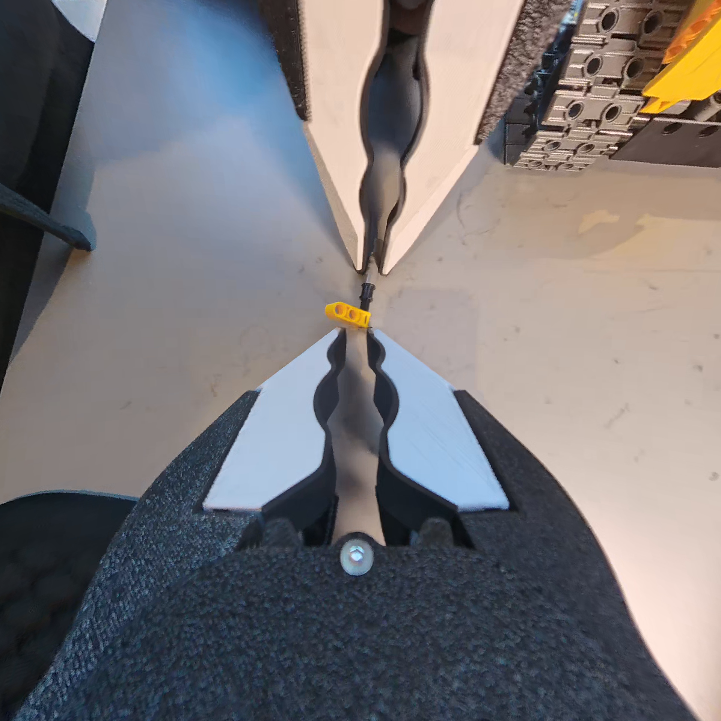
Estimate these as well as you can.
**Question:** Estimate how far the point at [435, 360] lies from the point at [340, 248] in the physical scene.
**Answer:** 7.7 centimetres

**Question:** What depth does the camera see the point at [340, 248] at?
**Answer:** 16.1 centimetres

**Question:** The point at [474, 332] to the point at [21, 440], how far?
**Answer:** 23.3 centimetres

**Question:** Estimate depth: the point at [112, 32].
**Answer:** 16.9 centimetres

